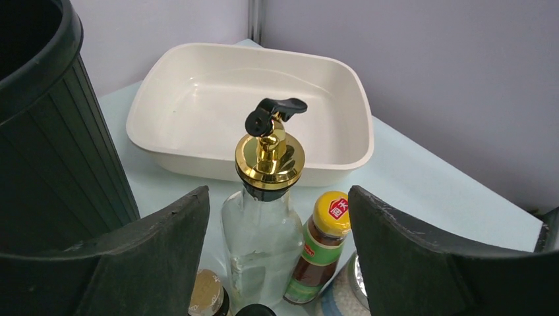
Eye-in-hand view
Prompt: Relative to the point where the closed fingertips meet, find the position of the bottle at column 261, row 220 along the camera axes x right, y down, z forward. Give the answer in mm.
Response: (-10, 18, 17)

Prompt: from the fingertips to the jar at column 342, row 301, what's the x, y, z offset in mm? axes are x right, y down, z forward.
Response: (54, 103, 91)

